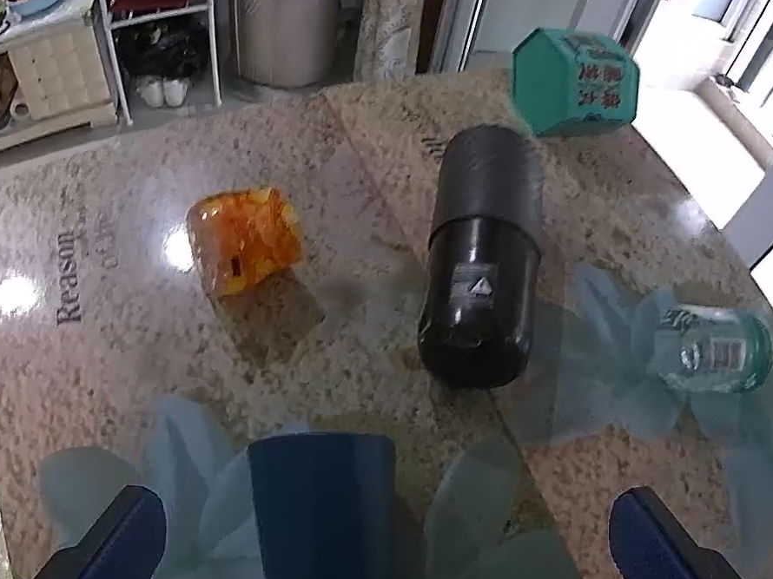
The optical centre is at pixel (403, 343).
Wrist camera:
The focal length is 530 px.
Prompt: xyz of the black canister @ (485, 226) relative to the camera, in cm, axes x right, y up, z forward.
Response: [5.5, 6.9, 31.6]

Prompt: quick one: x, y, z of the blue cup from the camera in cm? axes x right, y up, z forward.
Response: [-3.3, -6.7, 23.1]

